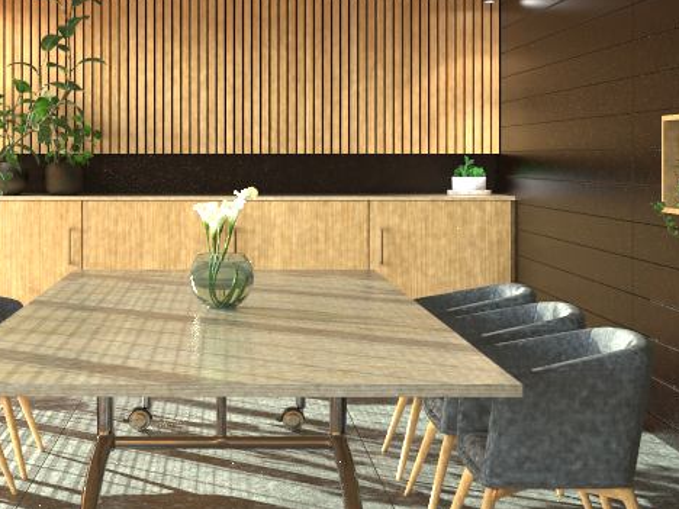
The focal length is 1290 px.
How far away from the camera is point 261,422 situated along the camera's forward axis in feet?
25.9

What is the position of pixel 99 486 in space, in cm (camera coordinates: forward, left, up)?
(433, 81, -78)

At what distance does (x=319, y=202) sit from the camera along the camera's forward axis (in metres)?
11.1

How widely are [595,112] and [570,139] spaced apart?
64cm

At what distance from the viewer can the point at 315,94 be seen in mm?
11581

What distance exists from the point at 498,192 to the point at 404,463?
18.5 ft

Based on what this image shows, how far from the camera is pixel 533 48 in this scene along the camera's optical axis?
10.5 metres

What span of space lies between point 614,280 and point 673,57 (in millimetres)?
1726

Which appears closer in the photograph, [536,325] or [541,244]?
[536,325]

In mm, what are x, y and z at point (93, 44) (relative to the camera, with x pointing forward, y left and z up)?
(11565, 2251, 1925)

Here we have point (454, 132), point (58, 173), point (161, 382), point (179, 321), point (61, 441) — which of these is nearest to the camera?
point (161, 382)

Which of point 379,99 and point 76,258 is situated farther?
point 379,99

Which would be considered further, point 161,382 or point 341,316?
point 341,316

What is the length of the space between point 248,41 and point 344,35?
0.87 meters

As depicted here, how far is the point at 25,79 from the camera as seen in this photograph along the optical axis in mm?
11343

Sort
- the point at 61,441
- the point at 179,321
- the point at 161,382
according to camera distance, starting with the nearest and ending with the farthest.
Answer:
the point at 161,382
the point at 179,321
the point at 61,441

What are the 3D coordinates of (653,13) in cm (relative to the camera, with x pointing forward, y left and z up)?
(754, -181, 140)

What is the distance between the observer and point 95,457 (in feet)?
14.6

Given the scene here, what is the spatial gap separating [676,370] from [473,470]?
2.71 metres

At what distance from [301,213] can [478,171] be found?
1.69 m

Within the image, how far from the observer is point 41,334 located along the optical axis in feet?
16.1

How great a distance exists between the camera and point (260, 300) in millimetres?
6126

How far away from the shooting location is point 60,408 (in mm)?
8211
